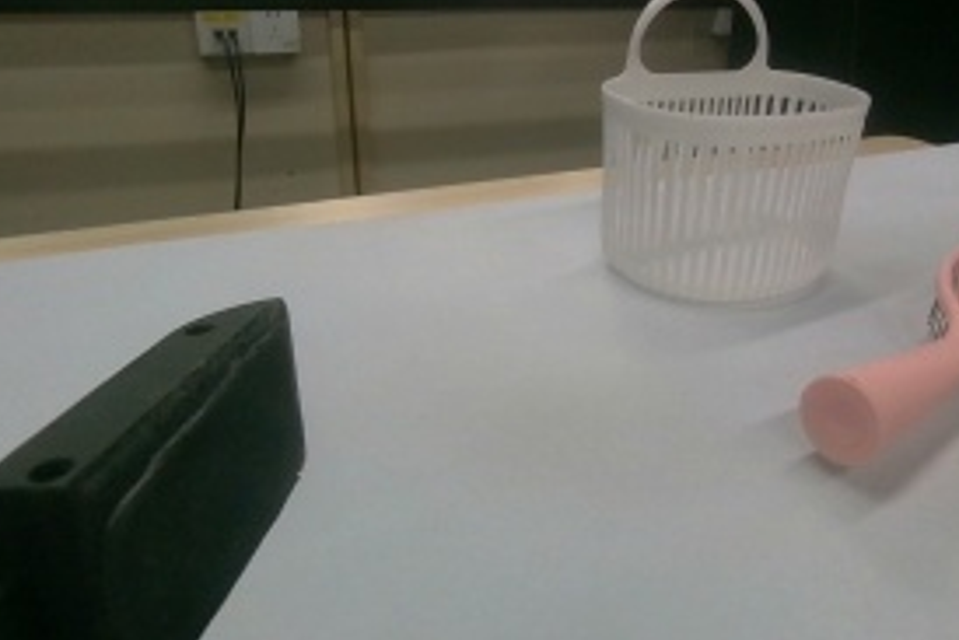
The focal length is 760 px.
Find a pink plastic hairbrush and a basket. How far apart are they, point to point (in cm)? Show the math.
Pink plastic hairbrush: at (866, 403), depth ≈ 23.9 cm
Basket: at (729, 145), depth ≈ 32.6 cm
Gap in the image plane ≈ 10.0 cm
Depth gap = 32.6 - 23.9 = 8.7 cm
Straight-line distance = √(gap in the image plane² + depth gap²) = √(10.0² + 8.7²) = 13.3 cm
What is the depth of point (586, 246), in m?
0.422
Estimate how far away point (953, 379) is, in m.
0.277
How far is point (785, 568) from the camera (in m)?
0.221
